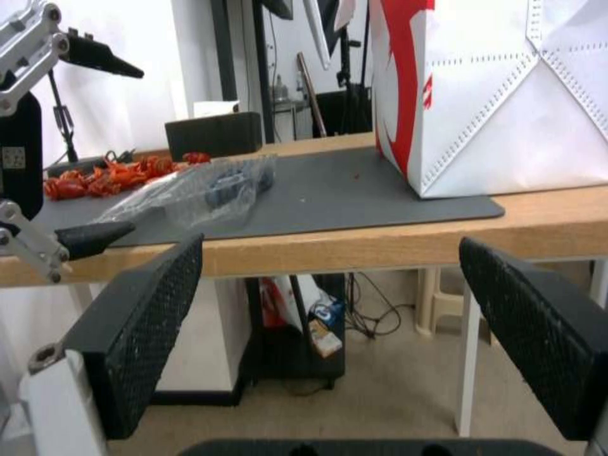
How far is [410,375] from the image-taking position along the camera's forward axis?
126.3 cm

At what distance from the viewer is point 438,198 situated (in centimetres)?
31.5

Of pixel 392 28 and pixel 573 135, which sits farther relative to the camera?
pixel 392 28

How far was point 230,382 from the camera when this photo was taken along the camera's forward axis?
1.224m

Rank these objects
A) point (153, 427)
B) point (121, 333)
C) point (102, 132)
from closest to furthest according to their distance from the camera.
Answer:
point (121, 333) < point (102, 132) < point (153, 427)

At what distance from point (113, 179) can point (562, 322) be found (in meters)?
0.614

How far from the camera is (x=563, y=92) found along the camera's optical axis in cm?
27.6

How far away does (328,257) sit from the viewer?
272 mm

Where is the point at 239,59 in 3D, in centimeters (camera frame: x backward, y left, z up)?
(-118.3, 25.8, 49.5)

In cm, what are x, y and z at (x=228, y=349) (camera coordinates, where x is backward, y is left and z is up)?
(-120.8, 30.5, -34.8)

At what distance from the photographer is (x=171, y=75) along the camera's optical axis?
0.895 meters

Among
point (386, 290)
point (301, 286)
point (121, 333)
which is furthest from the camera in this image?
point (386, 290)

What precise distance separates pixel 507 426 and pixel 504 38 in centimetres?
113.2

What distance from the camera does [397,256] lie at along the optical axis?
26.2 centimetres

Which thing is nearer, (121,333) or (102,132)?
(121,333)

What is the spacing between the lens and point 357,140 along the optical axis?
748 mm

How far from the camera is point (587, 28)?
10.30 inches

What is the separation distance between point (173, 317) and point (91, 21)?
1112 mm

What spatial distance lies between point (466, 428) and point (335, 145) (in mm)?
870

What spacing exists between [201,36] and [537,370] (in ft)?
3.765

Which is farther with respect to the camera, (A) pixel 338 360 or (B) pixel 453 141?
(A) pixel 338 360

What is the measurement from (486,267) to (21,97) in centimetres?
26.5

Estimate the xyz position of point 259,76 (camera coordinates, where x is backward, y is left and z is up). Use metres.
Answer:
(-1.516, 0.227, 0.573)
